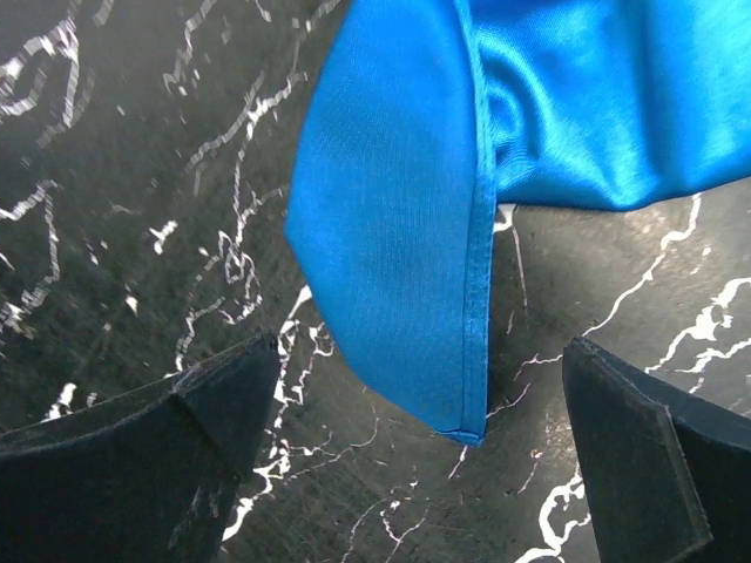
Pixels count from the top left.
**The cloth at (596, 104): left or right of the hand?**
right

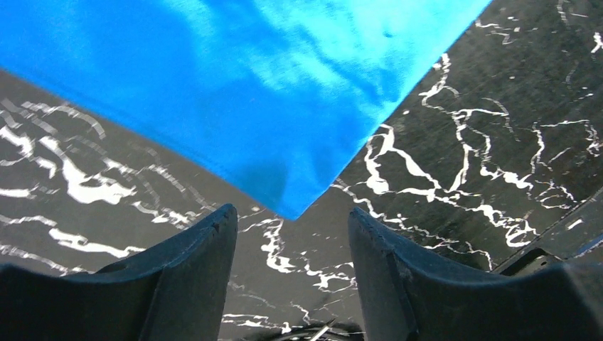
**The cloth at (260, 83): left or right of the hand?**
left

